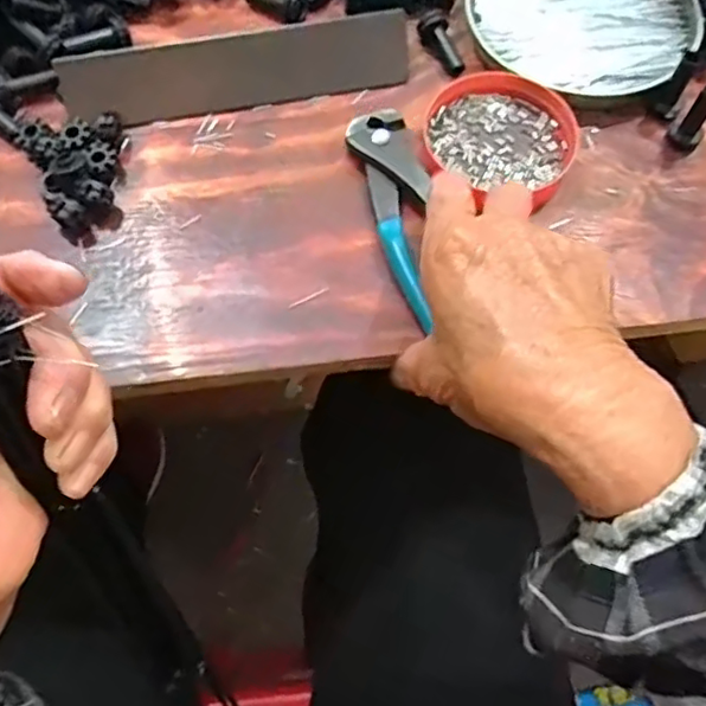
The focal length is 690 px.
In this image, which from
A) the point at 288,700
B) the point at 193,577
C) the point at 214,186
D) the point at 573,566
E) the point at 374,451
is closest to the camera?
the point at 573,566

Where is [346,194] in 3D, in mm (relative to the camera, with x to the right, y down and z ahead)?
(-3, -85, 372)

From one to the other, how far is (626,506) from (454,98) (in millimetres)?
255

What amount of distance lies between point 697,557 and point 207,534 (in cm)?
95.8

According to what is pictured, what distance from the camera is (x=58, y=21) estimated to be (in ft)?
1.306

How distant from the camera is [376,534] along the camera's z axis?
0.448 meters

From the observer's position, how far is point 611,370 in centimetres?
23.7

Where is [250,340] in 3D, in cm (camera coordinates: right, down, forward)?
(-5.0, -0.6, 33.4)

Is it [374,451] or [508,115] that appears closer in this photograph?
[508,115]

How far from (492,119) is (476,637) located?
0.299 m

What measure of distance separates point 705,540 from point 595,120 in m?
0.267

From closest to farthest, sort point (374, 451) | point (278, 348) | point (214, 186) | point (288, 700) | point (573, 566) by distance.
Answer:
point (573, 566) → point (278, 348) → point (214, 186) → point (374, 451) → point (288, 700)

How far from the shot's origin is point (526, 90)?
386 mm

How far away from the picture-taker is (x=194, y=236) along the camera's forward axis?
358mm

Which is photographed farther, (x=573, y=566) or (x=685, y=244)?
(x=685, y=244)

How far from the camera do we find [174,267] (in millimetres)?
350

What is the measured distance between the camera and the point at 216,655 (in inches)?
36.54

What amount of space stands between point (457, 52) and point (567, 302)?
0.227m

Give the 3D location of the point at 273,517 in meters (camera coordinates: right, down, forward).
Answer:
(-0.124, 0.255, 1.077)

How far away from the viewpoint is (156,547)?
1.071 meters

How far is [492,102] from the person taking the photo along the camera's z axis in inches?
15.49

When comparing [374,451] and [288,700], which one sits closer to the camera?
[374,451]

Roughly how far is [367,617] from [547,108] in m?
0.324
